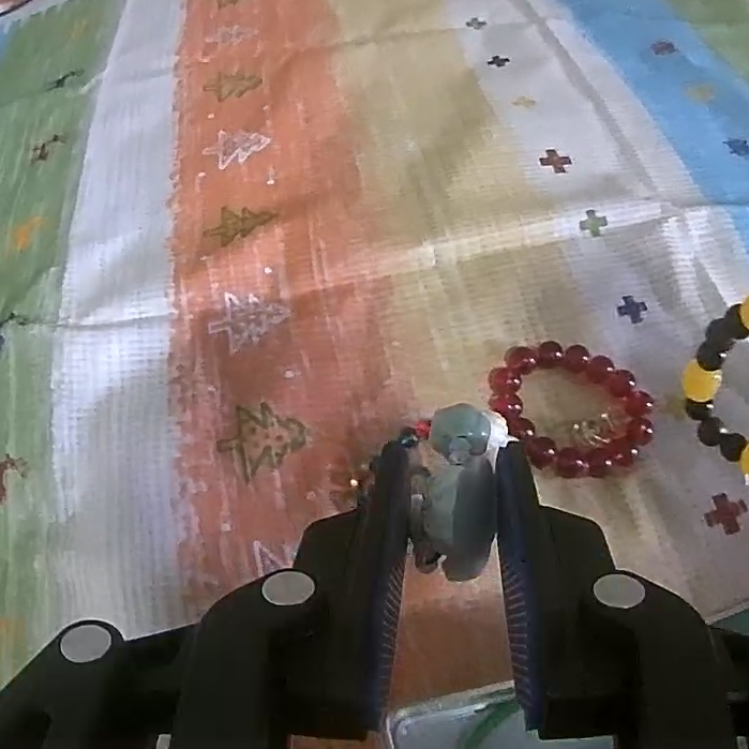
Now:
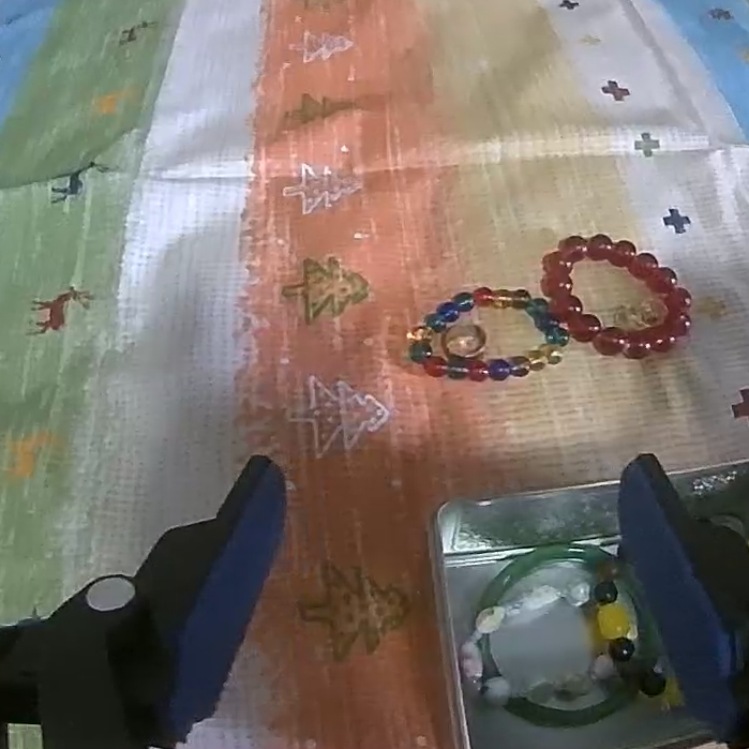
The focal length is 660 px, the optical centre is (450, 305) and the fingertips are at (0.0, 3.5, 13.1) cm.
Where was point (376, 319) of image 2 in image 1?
[317, 468]
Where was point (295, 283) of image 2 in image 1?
[229, 436]
